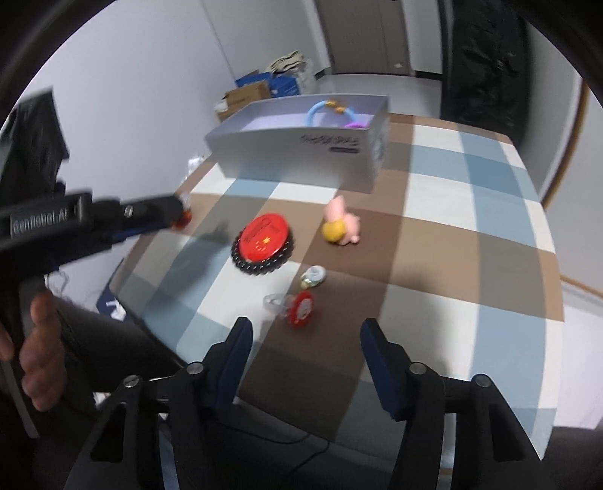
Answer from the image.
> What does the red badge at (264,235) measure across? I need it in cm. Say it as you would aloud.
four centimetres
